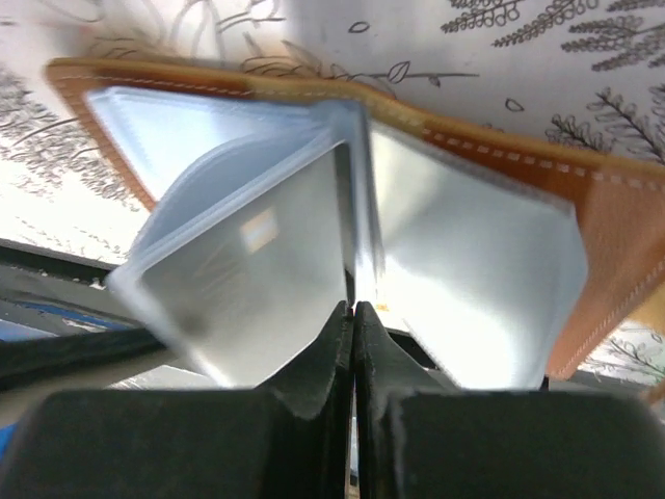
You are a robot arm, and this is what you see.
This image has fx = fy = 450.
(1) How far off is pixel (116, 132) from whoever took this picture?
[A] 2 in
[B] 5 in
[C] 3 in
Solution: B
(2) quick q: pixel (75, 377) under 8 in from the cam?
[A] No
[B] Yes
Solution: B
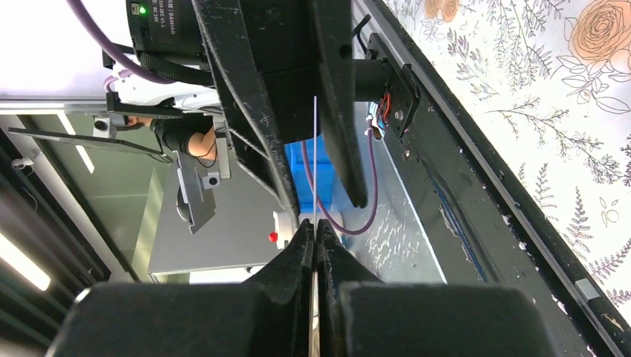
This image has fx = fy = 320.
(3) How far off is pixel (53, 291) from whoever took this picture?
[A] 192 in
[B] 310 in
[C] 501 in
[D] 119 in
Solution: D
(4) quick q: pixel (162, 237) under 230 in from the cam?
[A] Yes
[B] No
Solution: A
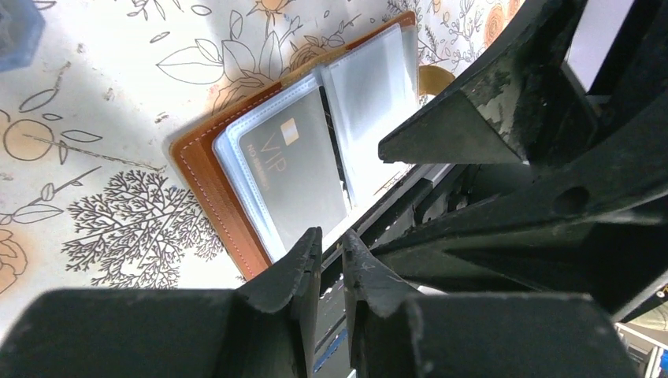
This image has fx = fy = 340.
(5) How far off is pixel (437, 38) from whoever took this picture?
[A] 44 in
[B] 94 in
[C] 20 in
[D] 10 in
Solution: D
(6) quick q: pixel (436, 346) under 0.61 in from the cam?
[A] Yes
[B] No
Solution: B
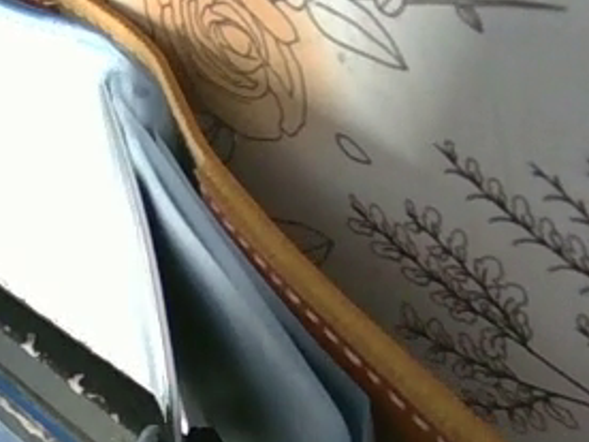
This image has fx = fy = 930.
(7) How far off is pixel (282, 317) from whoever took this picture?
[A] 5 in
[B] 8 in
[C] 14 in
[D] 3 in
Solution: A
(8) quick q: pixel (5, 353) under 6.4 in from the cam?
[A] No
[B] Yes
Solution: A
